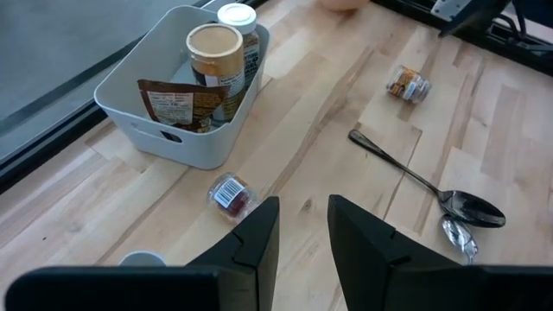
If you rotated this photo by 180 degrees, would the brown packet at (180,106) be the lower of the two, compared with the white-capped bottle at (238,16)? No.
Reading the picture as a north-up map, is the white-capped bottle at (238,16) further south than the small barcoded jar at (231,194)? No.
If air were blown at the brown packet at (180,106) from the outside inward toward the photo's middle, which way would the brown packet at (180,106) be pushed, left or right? Right.
